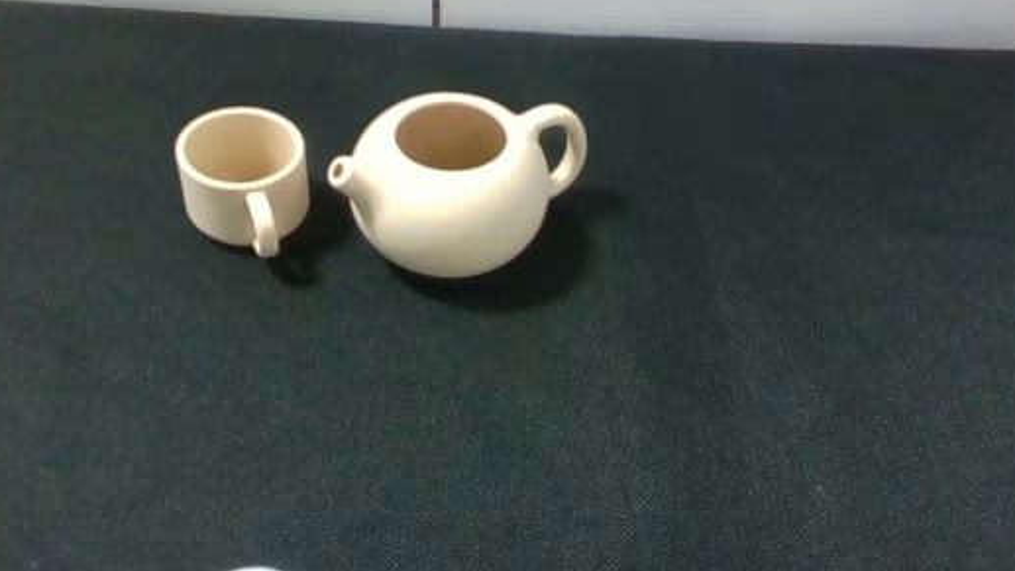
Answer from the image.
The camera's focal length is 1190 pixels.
**Question:** open gripper how much for the small cup seen at (x=238, y=155)?
**Answer:** About 54 millimeters, judging by the image.

**Question:** What width must the gripper clear to close on the teapot seen at (x=446, y=181)?
**Answer:** It's about 85 millimeters across.

**Question:** Give an estimate of the distance between the small cup seen at (x=238, y=155) and the teapot seen at (x=446, y=181).
**Answer:** About 119 millimeters, straight-line.

